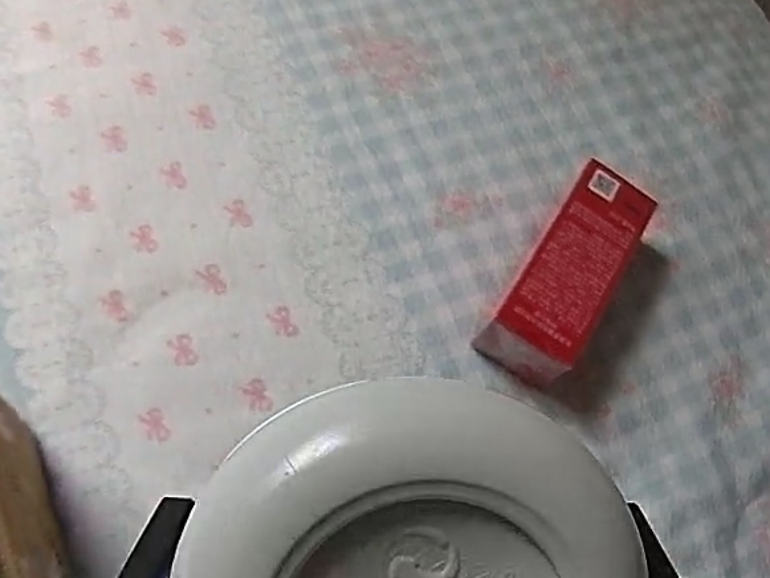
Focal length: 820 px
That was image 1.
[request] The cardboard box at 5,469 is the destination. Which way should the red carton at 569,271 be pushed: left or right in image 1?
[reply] left
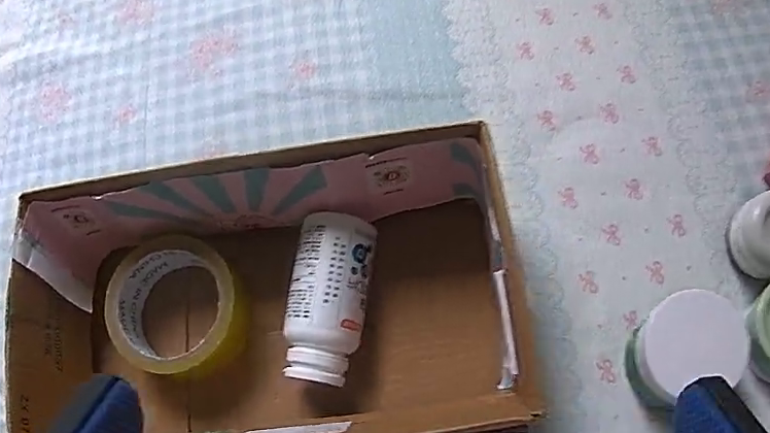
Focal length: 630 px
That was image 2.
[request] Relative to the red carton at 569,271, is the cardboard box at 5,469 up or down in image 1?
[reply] down
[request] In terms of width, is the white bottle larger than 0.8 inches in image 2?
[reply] yes
